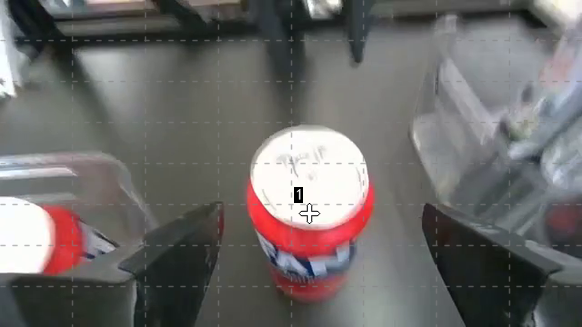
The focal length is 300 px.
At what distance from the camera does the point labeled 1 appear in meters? roughly 0.122 m
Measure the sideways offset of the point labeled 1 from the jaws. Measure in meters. 0.005 m left
